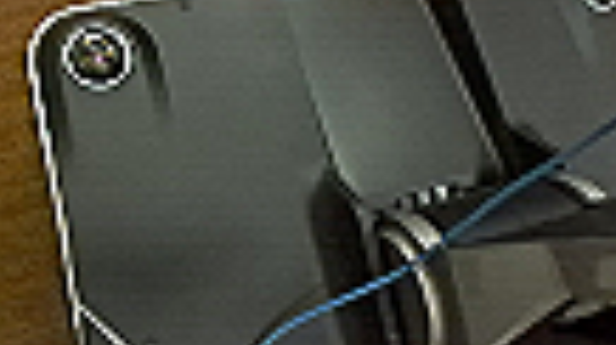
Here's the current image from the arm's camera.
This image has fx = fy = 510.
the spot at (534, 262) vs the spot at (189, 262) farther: the spot at (189, 262)
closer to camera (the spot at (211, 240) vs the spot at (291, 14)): the spot at (211, 240)
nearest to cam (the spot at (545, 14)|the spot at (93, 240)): the spot at (93, 240)
